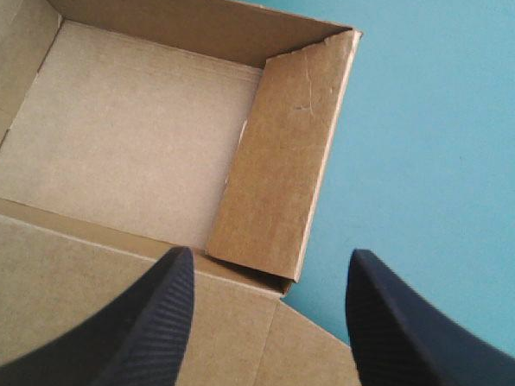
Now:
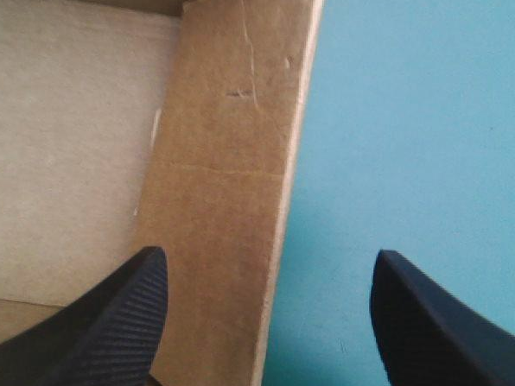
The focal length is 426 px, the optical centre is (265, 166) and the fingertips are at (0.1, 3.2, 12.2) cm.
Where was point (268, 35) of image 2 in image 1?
[320, 76]
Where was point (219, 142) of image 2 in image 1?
[287, 133]
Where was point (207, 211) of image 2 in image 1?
[278, 170]
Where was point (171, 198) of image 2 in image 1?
[253, 168]
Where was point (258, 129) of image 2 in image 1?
[312, 124]
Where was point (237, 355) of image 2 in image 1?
[293, 237]
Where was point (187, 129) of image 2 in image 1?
[265, 129]
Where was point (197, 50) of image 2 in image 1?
[274, 85]
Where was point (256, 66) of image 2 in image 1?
[312, 92]
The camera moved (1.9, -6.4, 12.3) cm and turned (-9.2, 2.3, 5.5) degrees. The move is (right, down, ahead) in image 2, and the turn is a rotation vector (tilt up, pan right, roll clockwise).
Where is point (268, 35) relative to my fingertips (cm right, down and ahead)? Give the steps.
Match in image 1: (320, 76)
Lens distortion: small
Corrected for the turn = (320, 76) rotated by (9.2, -2.3, -5.5) degrees = (292, -2)
Shift in y = -2 − 35 = -37 px
Pixels from centre = -2 − 166 = -168 px
Depth = (focal length × move down − pixels from centre × move ahead) / shift = (426 × (-6.4) − (-168) × 12.3) / (-37) = (-2726.4 − (-2066.4)) / (-37) = -660 / (-37) = 17.8 cm
Right of the camera = (x − centre x) × depth / focal length = (268 − 265) × 17.8 / 426 = 0.1 cm
Down from the camera = (y − centre y) × depth / focal length = (35 − 166) × 17.8 / 426 = -5.5 cm
From the fingertips = (right, down, depth) − fingertips = (0.1, -5.5, 17.8) − (0.1, 3.2, 12.2) = (0.0, -8.7, 5.6) cm
Is that point where the fingertips would close? no
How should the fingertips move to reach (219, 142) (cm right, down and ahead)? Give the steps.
Match in image 1: (287, 133)
Lens distortion: small
Corrected for the turn = (287, 133) rotated by (9.2, -2.3, -5.5) degrees = (264, 62)
Shift in y = 62 − 142 = -80 px
Pixels from centre = 62 − 166 = -104 px
Depth = (focal length × move down − pixels from centre × move ahead) / shift = (426 × (-6.4) − (-104) × 12.3) / (-80) = (-2726.4 − (-1279.2)) / (-80) = -1447.2 / (-80) = 18.1 cm
Right of the camera = (x − centre x) × depth / focal length = (219 − 265) × 18.1 / 426 = -2.0 cm
Down from the camera = (y − centre y) × depth / focal length = (142 − 166) × 18.1 / 426 = -1.0 cm
From the fingertips = (right, down, depth) − fingertips = (-2.0, -1.0, 18.1) − (0.1, 3.2, 12.2) = (-2.1, -4.2, 5.9) cm
Is that point where the fingertips would close? no
